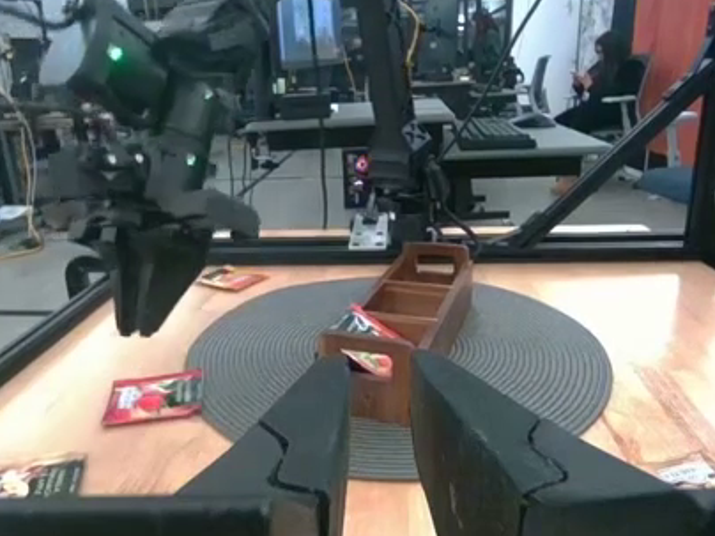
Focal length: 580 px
| point <673, 464> distance to camera | 371 mm |
| point <508, 437> distance to camera | 70 mm |
| point <478, 269> distance to camera | 728 mm |
| point <193, 471> distance to camera | 375 mm |
